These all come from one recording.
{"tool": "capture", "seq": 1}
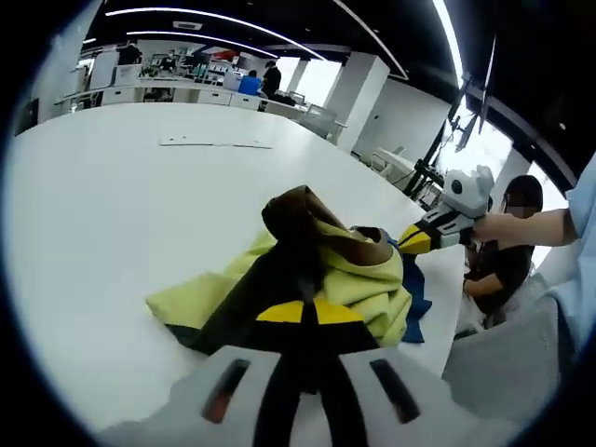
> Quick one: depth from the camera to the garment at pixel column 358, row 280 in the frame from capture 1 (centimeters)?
14.8 cm
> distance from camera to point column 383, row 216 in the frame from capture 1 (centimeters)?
42.8 cm
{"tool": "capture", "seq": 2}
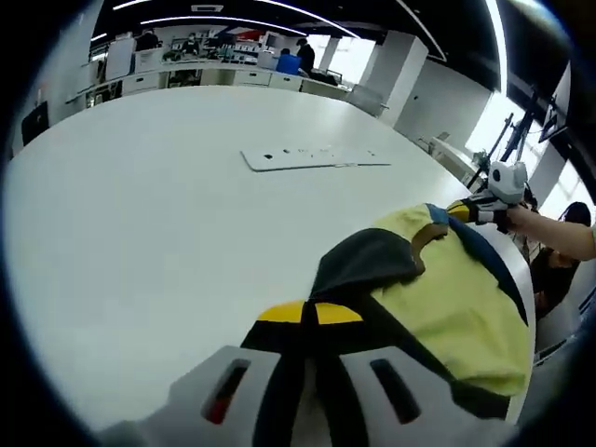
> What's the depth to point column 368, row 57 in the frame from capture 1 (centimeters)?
311.0 cm
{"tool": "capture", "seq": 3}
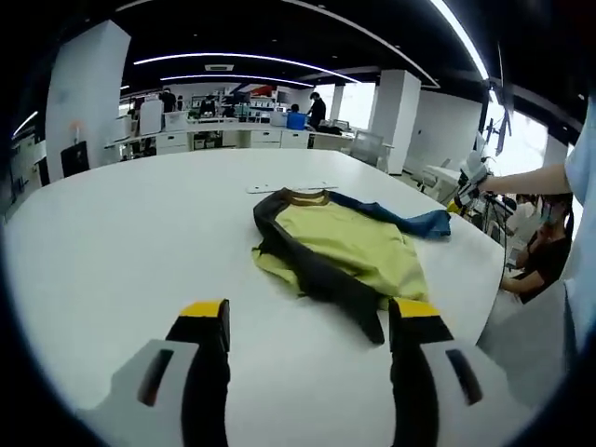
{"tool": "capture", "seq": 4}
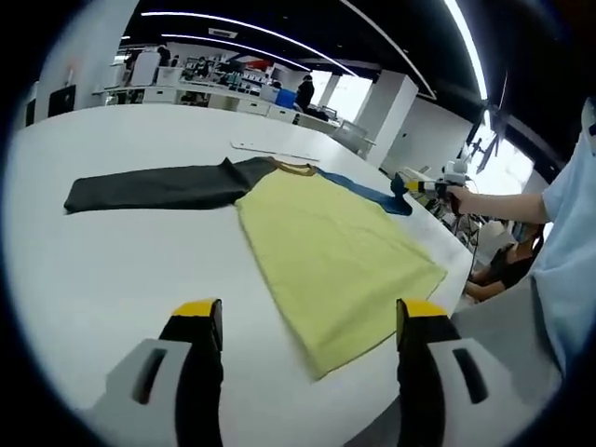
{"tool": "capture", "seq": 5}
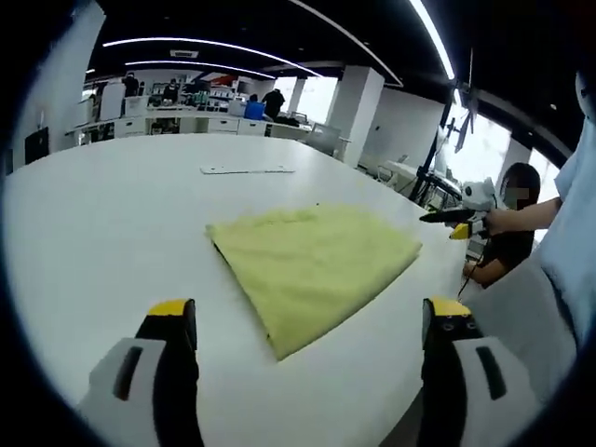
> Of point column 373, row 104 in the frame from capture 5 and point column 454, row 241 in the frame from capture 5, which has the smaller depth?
Point column 454, row 241 in the frame from capture 5
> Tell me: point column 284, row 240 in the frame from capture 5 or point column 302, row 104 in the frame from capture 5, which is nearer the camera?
Point column 284, row 240 in the frame from capture 5
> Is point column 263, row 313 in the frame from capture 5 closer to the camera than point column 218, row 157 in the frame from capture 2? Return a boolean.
True
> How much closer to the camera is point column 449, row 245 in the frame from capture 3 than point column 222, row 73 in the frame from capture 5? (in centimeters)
453.0 cm
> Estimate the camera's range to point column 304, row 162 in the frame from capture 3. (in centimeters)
86.7 cm
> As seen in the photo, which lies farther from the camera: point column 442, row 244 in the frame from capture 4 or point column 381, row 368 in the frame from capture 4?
Point column 442, row 244 in the frame from capture 4
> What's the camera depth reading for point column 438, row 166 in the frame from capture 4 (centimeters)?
396.8 cm
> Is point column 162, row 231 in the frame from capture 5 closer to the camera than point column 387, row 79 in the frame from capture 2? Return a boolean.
True
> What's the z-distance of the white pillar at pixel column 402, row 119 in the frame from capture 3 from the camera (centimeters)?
365.1 cm
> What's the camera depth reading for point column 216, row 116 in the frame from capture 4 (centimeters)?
70.4 cm
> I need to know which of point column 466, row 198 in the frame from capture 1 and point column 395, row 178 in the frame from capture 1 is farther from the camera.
Point column 395, row 178 in the frame from capture 1
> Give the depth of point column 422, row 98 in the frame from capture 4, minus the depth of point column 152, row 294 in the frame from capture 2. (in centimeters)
383.4 cm
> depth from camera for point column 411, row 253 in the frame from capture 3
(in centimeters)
31.5 cm
